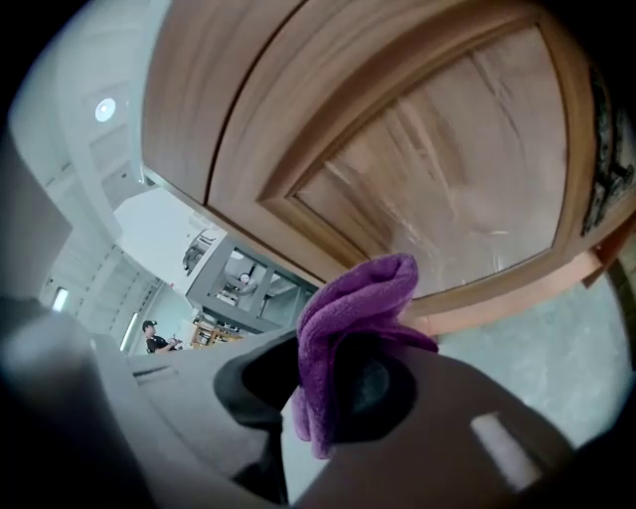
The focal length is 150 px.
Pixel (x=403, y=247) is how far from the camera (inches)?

Looks like 4.3in.

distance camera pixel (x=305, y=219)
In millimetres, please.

I'd estimate 104mm.

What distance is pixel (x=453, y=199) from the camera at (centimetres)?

It's about 6.8cm away.

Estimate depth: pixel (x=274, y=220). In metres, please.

Its depth is about 0.107m.

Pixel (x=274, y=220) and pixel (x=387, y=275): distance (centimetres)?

I get 8.5cm.

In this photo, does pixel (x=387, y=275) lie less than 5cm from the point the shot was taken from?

No.

